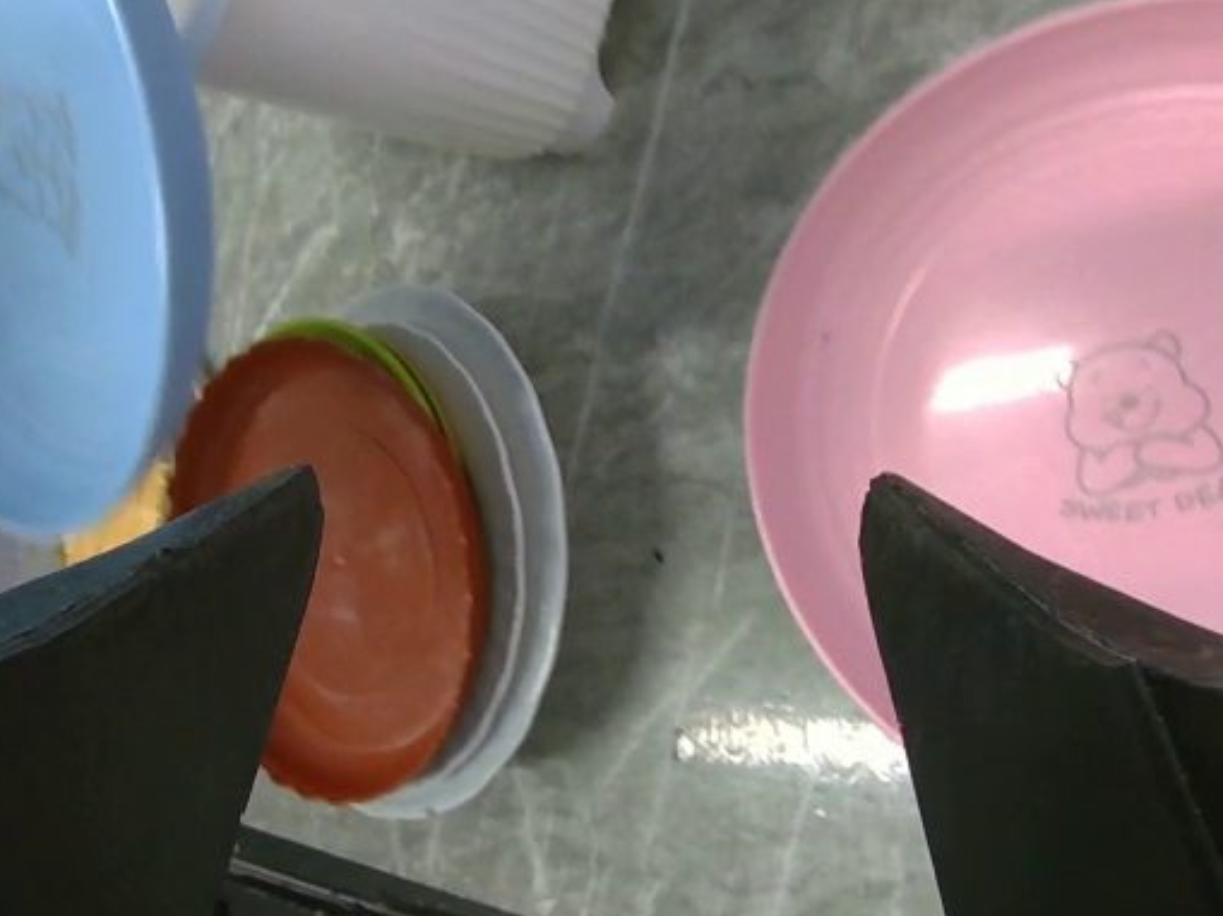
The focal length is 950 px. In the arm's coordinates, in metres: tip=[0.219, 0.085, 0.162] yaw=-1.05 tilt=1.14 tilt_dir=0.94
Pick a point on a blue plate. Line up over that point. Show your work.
Blue plate: pixel (13, 104)
Where the gripper would land: (978, 485)
Error right in the image ≈ -0.173 m
Error up in the image ≈ 0.100 m
Image right, in the arm's axes = (cos(yaw), sin(yaw)) = (cos(-1.05), sin(-1.05)) = (0.498, -0.867)
Image up, in the arm's axes = (-sin(yaw), cos(yaw)) = (0.867, 0.498)
Move = error right × image right + error up × image up = -0.173 × (0.498, -0.867) + 0.100 × (0.867, 0.498) = (0.001, 0.200) m
New position = tip + move = (0.219, 0.085) + (0.001, 0.200) = (0.220, 0.285) m
Distance to move = √(0.001² + 0.200²) = 0.200 m
Lined up before the move (within 0.02 m)? 0.200 ≥ 0.02, so no
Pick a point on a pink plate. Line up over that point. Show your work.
Pink plate: pixel (1065, 301)
Where the gripper would land: (978, 485)
Error right in the image ≈ 0.026 m
Error up in the image ≈ 0.049 m
Image right, in the arm's axes = (cos(yaw), sin(yaw)) = (cos(-1.05), sin(-1.05)) = (0.498, -0.867)
Image up, in the arm's axes = (-sin(yaw), cos(yaw)) = (0.867, 0.498)
Move = error right × image right + error up × image up = 0.026 × (0.498, -0.867) + 0.049 × (0.867, 0.498) = (0.055, 0.002) m
New position = tip + move = (0.219, 0.085) + (0.055, 0.002) = (0.274, 0.087) m
Distance to move = √(0.055² + 0.002²) = 0.055 m
Lined up before the move (within 0.02 m)? 0.055 ≥ 0.02, so no
